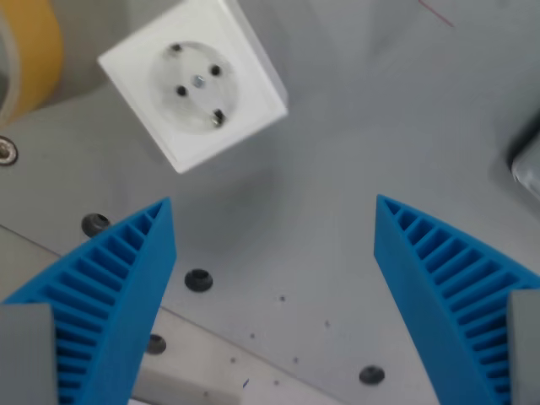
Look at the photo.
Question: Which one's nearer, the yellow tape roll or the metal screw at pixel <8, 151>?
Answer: The yellow tape roll is nearer.

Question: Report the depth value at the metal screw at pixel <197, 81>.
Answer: It's about 24.0 cm away.

